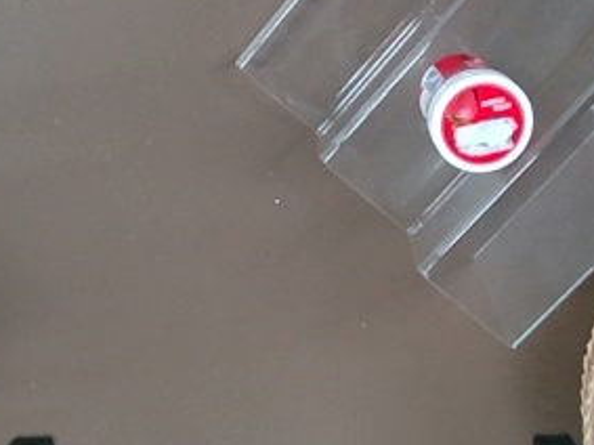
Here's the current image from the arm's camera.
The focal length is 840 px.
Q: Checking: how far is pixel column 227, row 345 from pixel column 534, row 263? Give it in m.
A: Just about 0.249 meters.
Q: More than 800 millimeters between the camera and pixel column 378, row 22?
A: no
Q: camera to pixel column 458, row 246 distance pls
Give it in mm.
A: It's 598 millimeters away.
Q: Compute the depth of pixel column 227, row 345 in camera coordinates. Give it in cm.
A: It's roughly 66.1 centimeters from the lens.
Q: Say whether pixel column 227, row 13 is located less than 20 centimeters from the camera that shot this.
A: no
